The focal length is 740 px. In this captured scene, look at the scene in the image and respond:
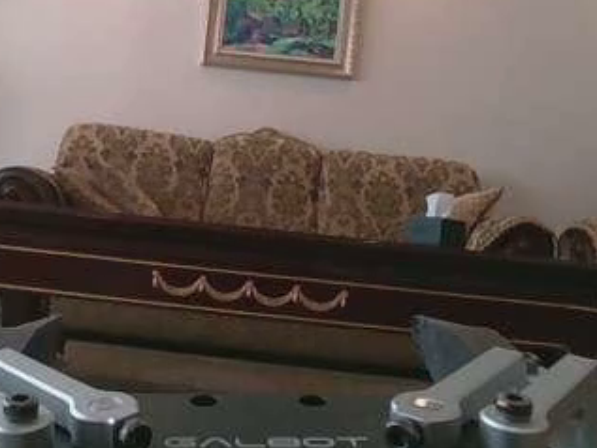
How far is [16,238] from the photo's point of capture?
1661 millimetres

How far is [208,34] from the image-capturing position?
381.6 centimetres

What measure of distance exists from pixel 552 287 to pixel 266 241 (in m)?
0.660

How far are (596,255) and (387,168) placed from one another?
116.1cm

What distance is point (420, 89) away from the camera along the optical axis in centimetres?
390.6

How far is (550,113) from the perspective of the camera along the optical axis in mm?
3957

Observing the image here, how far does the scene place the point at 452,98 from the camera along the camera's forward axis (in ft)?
12.855

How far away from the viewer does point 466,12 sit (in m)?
3.933

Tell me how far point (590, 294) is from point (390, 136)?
2.198 metres

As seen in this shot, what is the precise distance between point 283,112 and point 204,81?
44.5cm

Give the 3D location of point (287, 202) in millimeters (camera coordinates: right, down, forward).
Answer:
(-61, -107, 3527)

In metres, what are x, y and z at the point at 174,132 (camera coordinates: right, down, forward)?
(-0.653, -0.480, 3.801)

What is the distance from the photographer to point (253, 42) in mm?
3837

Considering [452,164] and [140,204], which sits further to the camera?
[452,164]

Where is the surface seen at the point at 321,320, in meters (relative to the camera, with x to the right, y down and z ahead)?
(0.046, 0.219, 1.735)

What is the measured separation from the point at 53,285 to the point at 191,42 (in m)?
2.408

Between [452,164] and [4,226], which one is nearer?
[4,226]

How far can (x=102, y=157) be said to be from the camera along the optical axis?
345.4cm

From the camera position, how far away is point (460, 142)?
12.850 feet

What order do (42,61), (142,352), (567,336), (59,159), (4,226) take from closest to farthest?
(4,226) < (567,336) < (142,352) < (59,159) < (42,61)

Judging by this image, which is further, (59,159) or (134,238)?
(59,159)

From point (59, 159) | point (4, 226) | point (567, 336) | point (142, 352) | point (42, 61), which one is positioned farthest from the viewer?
point (42, 61)

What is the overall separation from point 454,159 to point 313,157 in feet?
2.576
